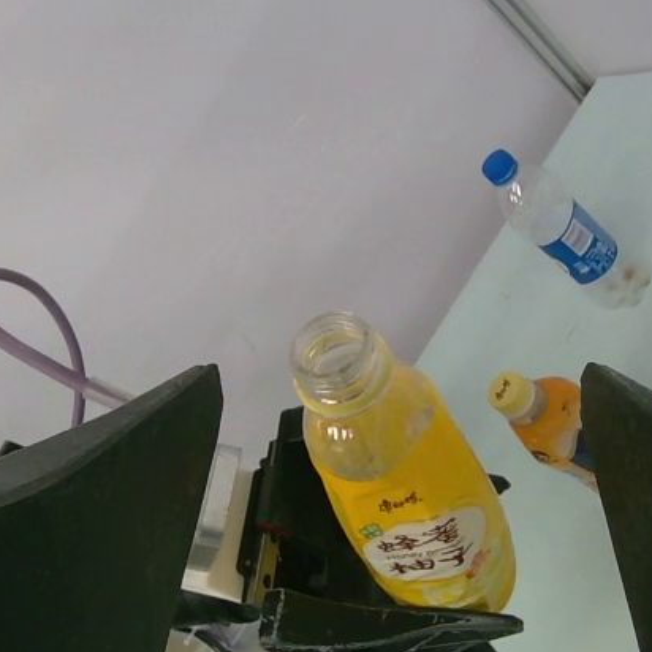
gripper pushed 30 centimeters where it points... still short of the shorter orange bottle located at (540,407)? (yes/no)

no

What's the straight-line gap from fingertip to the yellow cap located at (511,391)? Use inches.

11.5 inches

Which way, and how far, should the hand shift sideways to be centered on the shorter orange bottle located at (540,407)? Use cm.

right 9.7 centimeters

